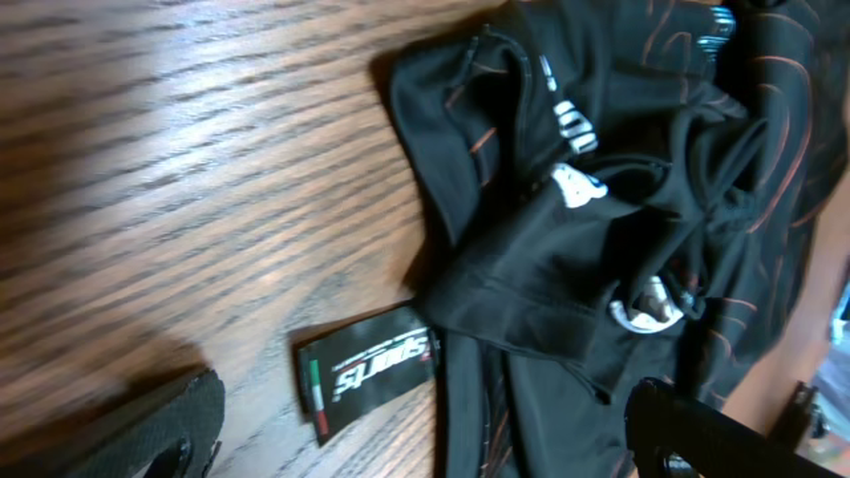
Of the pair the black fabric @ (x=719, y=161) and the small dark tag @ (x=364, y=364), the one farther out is the black fabric.
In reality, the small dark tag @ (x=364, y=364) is 0.04 meters wide.
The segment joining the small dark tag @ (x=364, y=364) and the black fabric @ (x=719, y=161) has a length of 0.14 meters.
